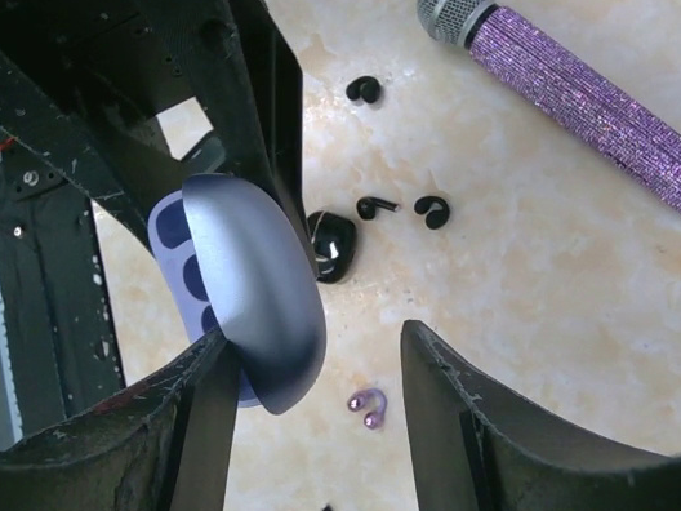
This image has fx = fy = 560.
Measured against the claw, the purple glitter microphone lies right.
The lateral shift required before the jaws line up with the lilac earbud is 30 millimeters to the right.
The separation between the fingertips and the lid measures 28 millimeters.
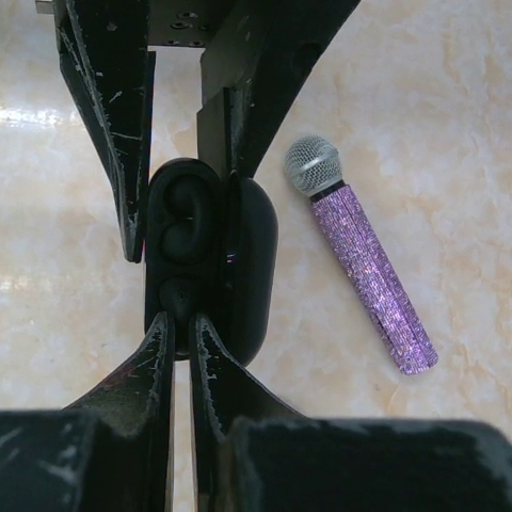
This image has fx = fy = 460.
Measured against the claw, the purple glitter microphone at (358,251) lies right.
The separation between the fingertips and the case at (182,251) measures 25 millimeters.
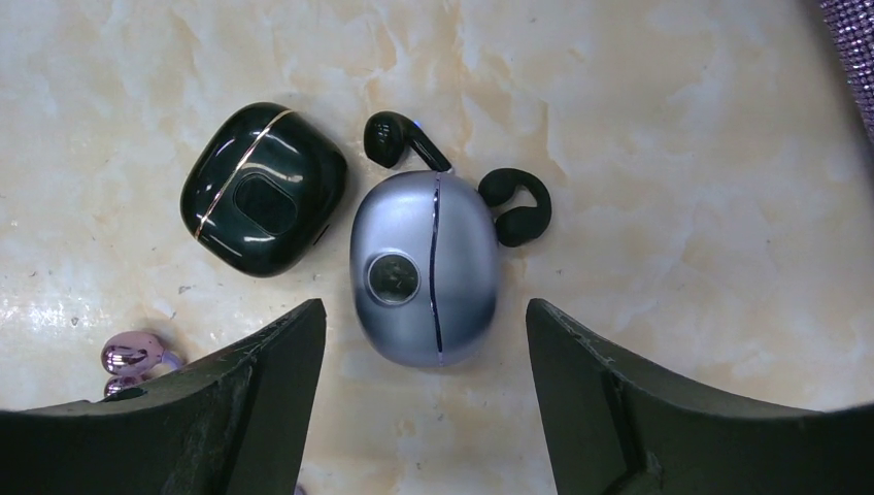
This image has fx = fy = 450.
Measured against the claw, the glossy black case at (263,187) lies left.
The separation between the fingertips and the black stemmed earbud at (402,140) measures 57 millimeters.
